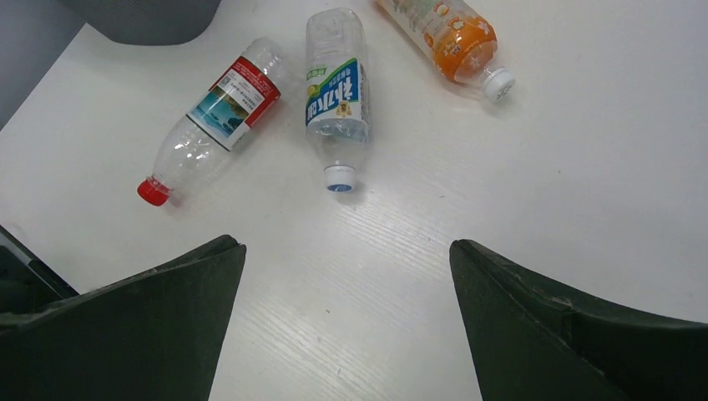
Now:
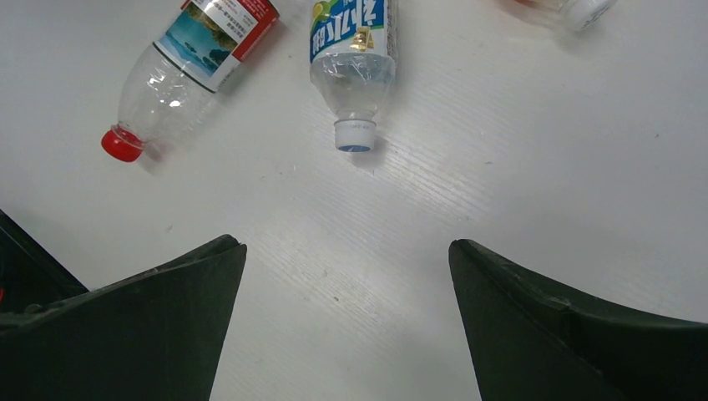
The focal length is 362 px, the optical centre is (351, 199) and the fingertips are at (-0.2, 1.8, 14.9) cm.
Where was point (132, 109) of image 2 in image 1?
[165, 163]
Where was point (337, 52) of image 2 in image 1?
[325, 118]
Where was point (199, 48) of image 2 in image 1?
[221, 117]
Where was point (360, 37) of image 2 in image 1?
[341, 107]
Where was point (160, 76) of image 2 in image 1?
[190, 137]
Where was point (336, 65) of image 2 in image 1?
[324, 127]
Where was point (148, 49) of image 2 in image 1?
[182, 119]
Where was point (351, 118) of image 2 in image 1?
[337, 165]
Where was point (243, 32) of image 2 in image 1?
[253, 106]
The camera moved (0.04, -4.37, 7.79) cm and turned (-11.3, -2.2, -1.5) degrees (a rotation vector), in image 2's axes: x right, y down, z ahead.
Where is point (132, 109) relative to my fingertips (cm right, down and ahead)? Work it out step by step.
Match in image 1: (165, 163)
Lens distortion: small
With the camera's turn undone = (165, 163) rotated by (11.3, 2.2, 1.5) degrees = (177, 85)
Parallax in x = 177 − 132 = 45 px
Pixels from centre = 177 − 351 = -174 px
Depth = (focal length × move right − pixels from centre × move ahead) / parallax = (362 × 0.04 − (-174) × 7.79) / 45 = (14.48 − (-1355.46)) / 45 = 1369.94 / 45 = 30.4 cm
Right of the camera ≈ -18.6 cm
Down from the camera ≈ -7.7 cm
From the fingertips = (right, down, depth) − fingertips = (-18.6, -7.7, 30.4) − (-0.2, 1.8, 14.9) = (-18.4, -9.5, 15.5) cm
Between the fingers? no
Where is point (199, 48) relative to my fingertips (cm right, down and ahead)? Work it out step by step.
Match in image 1: (221, 117)
Lens distortion: small
With the camera's turn undone = (221, 117) rotated by (11.3, 2.2, 1.5) degrees = (232, 36)
Parallax in x = 232 − 199 = 33 px
Pixels from centre = 232 − 351 = -119 px
Depth = (focal length × move right − pixels from centre × move ahead) / parallax = (362 × 0.04 − (-119) × 7.79) / 33 = (14.48 − (-927.01)) / 33 = 941.49 / 33 = 28.5 cm
Right of the camera = (x − centre x) × depth / focal length = (199 − 351) × 28.5 / 362 = -12.0 cm
Down from the camera = (y − centre y) × depth / focal length = (48 − 199) × 28.5 / 362 = -11.9 cm
From the fingertips = (right, down, depth) − fingertips = (-12.0, -11.9, 28.5) − (-0.2, 1.8, 14.9) = (-11.8, -13.7, 13.6) cm
Between the fingers? no
